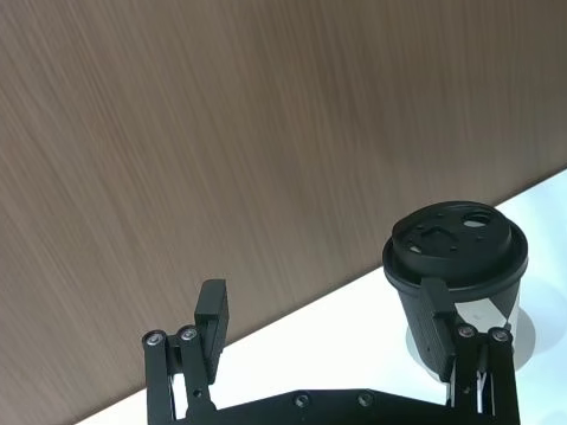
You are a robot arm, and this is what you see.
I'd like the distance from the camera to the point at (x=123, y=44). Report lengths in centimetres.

32 centimetres.

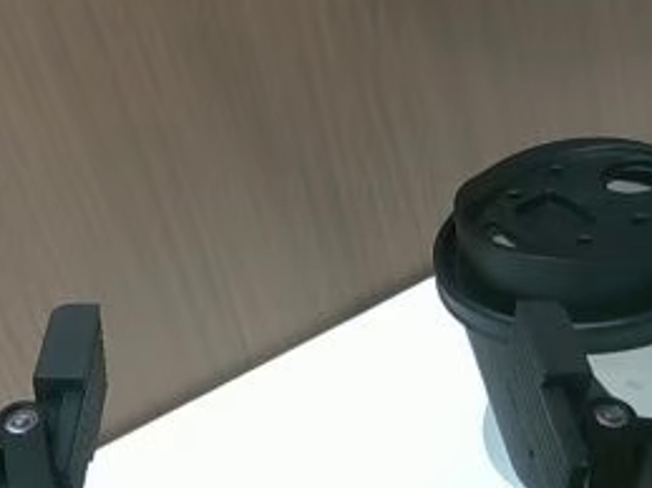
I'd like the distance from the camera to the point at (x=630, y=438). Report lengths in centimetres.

16 centimetres.

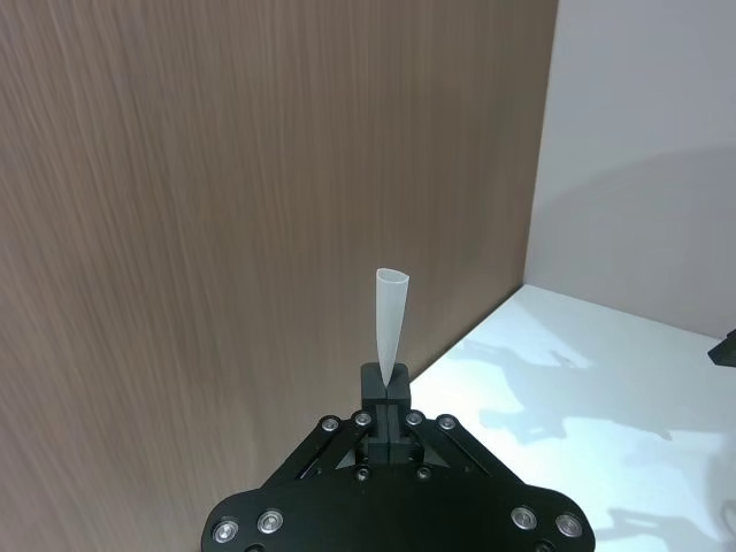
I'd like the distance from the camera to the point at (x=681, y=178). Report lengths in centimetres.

57 centimetres.

